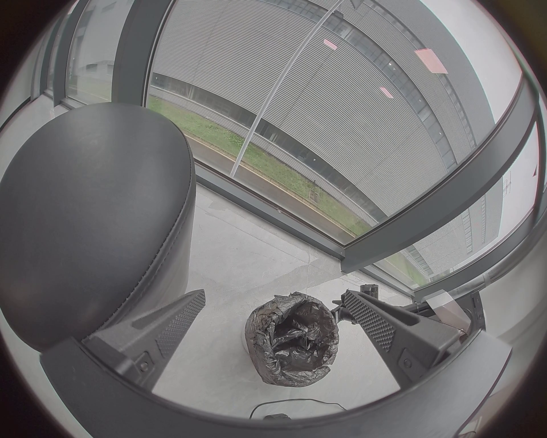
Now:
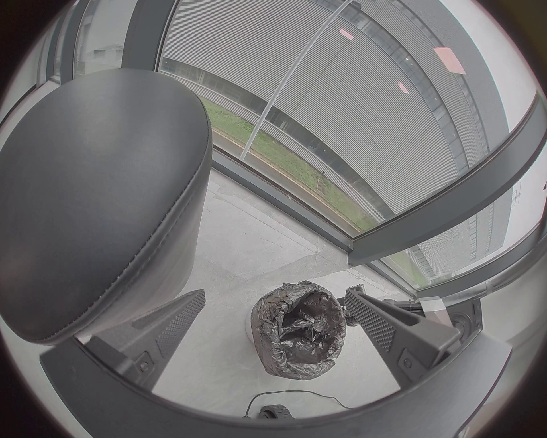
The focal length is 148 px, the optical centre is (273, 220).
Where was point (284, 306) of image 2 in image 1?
[274, 317]
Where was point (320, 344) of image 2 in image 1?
[315, 352]
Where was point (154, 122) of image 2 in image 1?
[143, 168]
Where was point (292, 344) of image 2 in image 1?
[288, 353]
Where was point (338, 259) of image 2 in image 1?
[331, 267]
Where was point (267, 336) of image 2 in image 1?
[260, 347]
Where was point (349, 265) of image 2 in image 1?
[343, 272]
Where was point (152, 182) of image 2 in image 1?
[147, 223]
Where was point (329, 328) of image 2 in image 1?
[323, 336]
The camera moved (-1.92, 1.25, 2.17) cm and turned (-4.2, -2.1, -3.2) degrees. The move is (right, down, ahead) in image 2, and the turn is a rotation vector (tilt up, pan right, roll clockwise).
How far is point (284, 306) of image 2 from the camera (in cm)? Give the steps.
Same point in image 1: (274, 317)
Lens distortion: too large to triangulate
Depth ≈ 27.8 cm
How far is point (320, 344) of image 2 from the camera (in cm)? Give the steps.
Same point in image 1: (315, 352)
Lens distortion: too large to triangulate
Depth ≈ 33.2 cm
